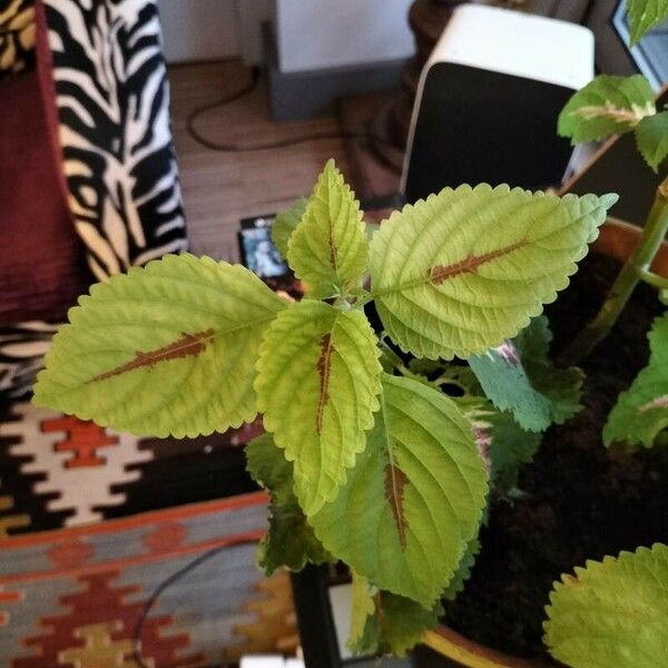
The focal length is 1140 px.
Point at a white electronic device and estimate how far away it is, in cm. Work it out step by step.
Location: (495, 100)
Edge pixels: (413, 200), (558, 20)
Size in the image = sqrt((558 - 413)^2 + (200 - 20)^2) = 231 px
Real size ≈ 18.8 cm
Depth = focal length * real size / size in the image = 1140 * 18.8 / 231 = 92.8 cm
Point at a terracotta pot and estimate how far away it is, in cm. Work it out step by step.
Location: (459, 642)
Edge pixels: (465, 666), (632, 225)
Size in the image = sqrt((632 - 465)^2 + (666 - 225)^2) = 472 px
Real size ≈ 22.6 cm
Depth = focal length * real size / size in the image = 1140 * 22.6 / 472 = 54.6 cm
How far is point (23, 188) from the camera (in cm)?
97.3
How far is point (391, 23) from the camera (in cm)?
135.3
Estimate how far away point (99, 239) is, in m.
0.922
